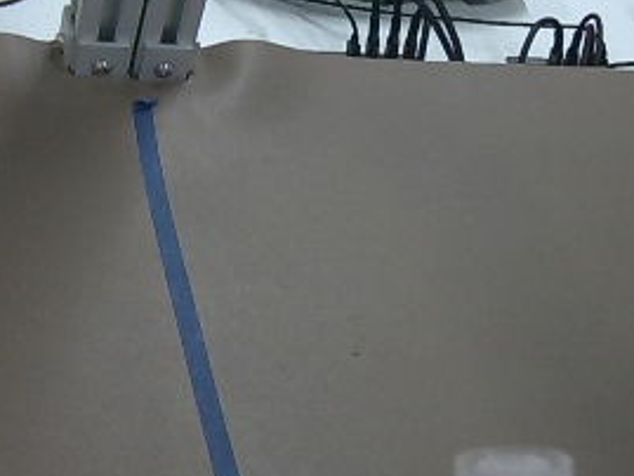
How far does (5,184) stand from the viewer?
1.733ft

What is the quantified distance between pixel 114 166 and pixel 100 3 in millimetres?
81

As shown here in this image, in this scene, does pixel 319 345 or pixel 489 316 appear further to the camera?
pixel 489 316

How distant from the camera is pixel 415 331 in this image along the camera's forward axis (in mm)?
537

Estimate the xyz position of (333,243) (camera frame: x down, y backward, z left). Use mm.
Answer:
(3, -561, -9)

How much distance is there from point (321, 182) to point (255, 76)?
8.4 cm

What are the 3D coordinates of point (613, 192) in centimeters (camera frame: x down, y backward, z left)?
(-2.8, -65.1, -18.1)

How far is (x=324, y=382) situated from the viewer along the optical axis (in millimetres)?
503

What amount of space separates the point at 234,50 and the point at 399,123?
104 mm

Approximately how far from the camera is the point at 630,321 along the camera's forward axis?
22.93 inches

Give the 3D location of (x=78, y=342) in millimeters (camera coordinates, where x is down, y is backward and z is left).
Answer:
(44, -484, 100)

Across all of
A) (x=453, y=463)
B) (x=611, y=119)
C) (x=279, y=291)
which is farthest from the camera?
(x=611, y=119)

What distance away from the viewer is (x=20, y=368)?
468 millimetres

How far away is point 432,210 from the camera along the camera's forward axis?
1.956 ft

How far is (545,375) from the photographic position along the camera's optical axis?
54.1 centimetres

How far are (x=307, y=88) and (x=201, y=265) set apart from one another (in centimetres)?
15.2

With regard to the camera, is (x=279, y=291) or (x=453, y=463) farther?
(x=279, y=291)

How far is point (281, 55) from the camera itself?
646 millimetres

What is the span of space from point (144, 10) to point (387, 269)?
0.593ft

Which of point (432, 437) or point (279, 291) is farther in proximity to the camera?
point (279, 291)

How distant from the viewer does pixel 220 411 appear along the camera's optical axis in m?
0.48

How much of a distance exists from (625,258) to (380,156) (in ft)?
0.50

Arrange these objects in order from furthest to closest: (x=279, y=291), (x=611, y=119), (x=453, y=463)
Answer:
(x=611, y=119) → (x=279, y=291) → (x=453, y=463)
